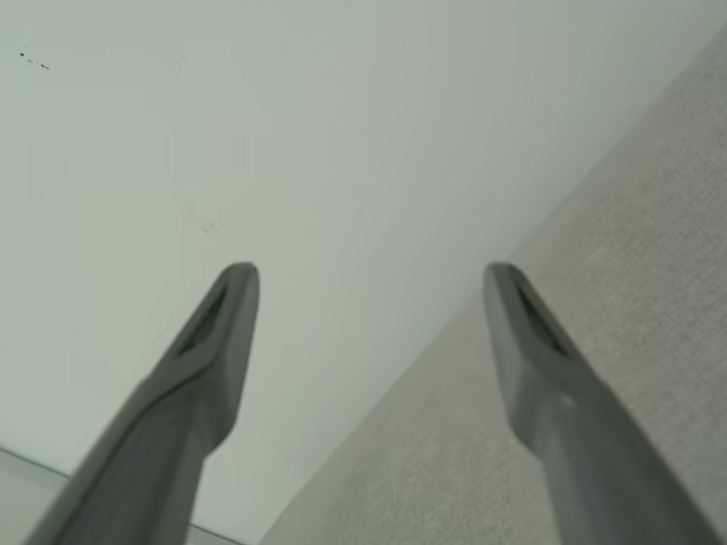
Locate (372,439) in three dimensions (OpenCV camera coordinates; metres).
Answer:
(0.008, 0.156, 0.535)

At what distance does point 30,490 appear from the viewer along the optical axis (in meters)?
1.02

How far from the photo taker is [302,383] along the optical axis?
843 millimetres

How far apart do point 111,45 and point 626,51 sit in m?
0.53

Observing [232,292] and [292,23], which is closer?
[232,292]

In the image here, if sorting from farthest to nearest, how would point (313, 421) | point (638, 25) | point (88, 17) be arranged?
point (313, 421)
point (88, 17)
point (638, 25)

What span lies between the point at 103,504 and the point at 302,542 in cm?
56.5

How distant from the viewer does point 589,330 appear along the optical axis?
1.029 feet

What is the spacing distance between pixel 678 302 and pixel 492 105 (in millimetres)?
366

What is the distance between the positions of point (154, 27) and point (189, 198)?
0.20 meters

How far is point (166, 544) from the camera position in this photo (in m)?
0.07

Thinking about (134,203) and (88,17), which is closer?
(88,17)

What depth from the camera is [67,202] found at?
719 millimetres

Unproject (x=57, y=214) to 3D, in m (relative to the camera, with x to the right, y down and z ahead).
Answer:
(-0.404, -0.077, 0.732)

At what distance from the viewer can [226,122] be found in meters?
0.63

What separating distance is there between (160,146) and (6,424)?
678mm

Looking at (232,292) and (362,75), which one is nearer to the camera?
(232,292)

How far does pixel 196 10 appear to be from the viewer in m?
0.56

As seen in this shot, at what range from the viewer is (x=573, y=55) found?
0.54 meters

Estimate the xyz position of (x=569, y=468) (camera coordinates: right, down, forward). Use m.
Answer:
(0.026, 0.025, 0.072)

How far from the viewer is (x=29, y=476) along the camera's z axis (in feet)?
3.40

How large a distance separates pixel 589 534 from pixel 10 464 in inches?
48.25

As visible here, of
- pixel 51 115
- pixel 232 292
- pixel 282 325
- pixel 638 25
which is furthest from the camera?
pixel 282 325
